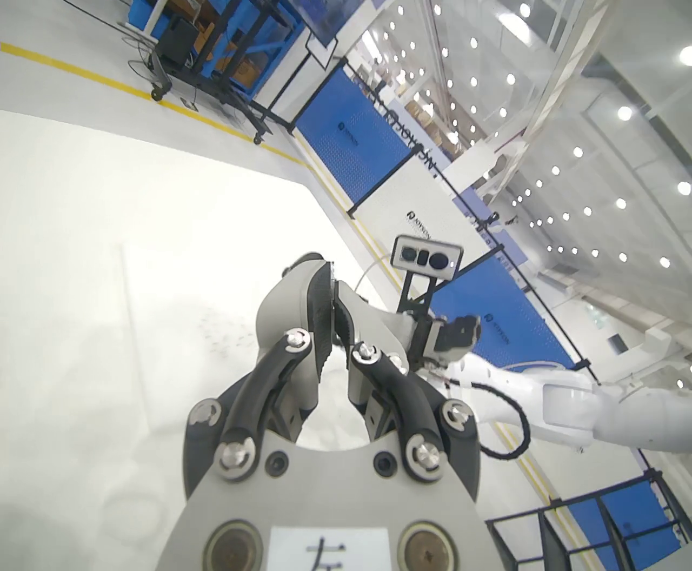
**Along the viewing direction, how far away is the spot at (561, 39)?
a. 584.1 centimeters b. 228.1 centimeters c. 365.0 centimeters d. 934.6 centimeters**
c

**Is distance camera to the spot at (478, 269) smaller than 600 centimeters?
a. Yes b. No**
a

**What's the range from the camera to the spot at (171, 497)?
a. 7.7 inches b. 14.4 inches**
a

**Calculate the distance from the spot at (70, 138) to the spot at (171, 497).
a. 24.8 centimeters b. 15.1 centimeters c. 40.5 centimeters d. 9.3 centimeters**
c

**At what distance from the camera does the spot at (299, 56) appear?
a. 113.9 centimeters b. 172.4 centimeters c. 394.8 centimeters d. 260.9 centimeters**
d

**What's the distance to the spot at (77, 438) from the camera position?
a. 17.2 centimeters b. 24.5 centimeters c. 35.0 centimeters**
a

